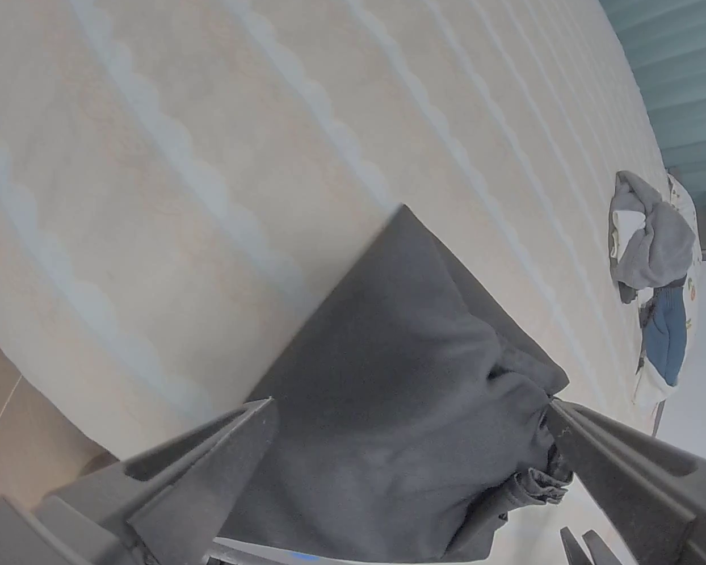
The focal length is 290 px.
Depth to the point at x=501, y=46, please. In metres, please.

0.225 metres or so.

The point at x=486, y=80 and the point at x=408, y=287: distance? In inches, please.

I get 8.2 inches.

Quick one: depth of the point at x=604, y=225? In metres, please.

Its depth is about 0.335 metres.

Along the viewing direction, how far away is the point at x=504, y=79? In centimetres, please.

Roughly 22.6 centimetres.

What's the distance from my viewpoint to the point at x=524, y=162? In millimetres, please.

Roughly 238 millimetres from the viewpoint.

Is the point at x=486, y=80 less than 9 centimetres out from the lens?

no

